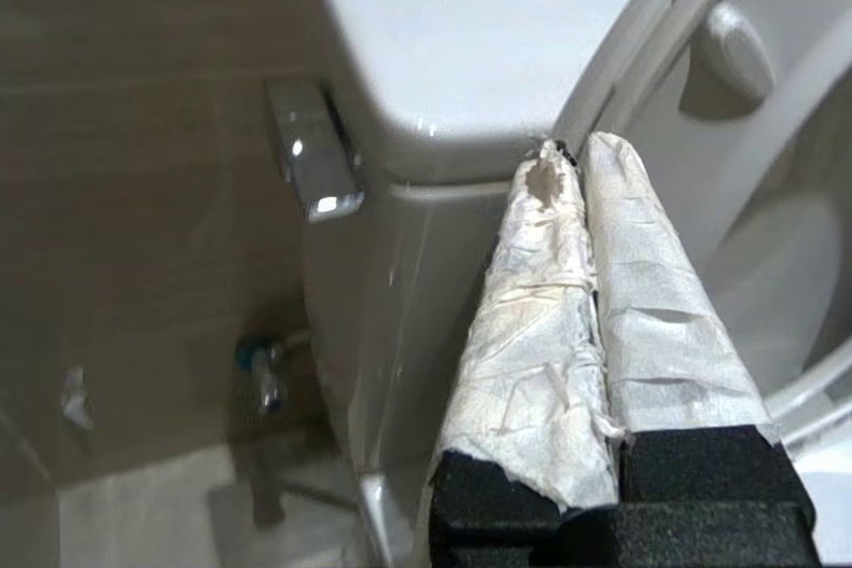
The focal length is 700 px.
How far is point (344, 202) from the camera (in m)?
0.282
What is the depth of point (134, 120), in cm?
50.8
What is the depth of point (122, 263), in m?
0.607
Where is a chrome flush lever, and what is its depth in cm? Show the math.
Location: (315, 153)
Edge pixels: (281, 159), (339, 135)
Apparent span = √((339 − 281)² + (159 − 135)²) = 63 px
Real span ≈ 2.6 cm
Depth = focal length × real span / apparent span = 700 × 2.6 / 63 = 28.9 cm
